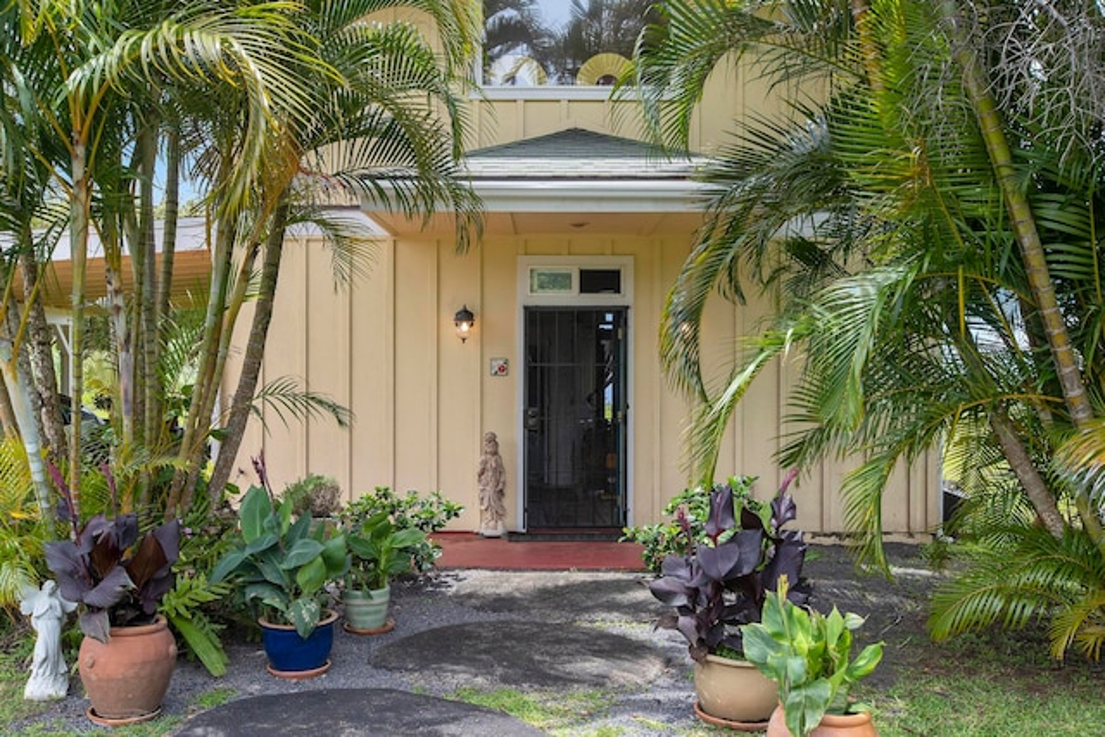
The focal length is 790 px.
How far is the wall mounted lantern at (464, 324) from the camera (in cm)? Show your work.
Edge pixels: (464, 305), (463, 343)
True span ≈ 37.4 cm
Span in the image = √((464 - 463)² + (343 - 305)²) = 38 px
Distance = focal length · true span / span in the image = 790 · 37.4 / 38 = 777.5 cm
